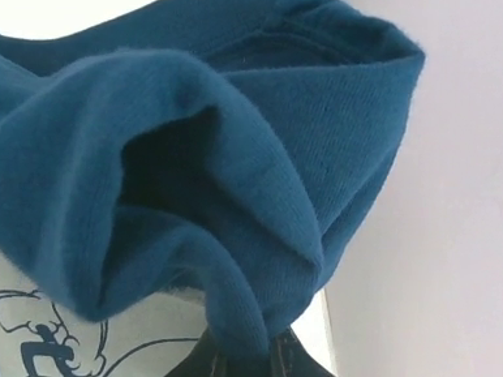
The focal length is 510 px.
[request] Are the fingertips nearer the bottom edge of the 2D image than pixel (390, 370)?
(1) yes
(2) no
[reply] 2
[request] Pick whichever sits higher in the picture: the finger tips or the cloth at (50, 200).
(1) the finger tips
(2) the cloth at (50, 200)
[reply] 2
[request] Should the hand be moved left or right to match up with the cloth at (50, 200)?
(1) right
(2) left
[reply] 2
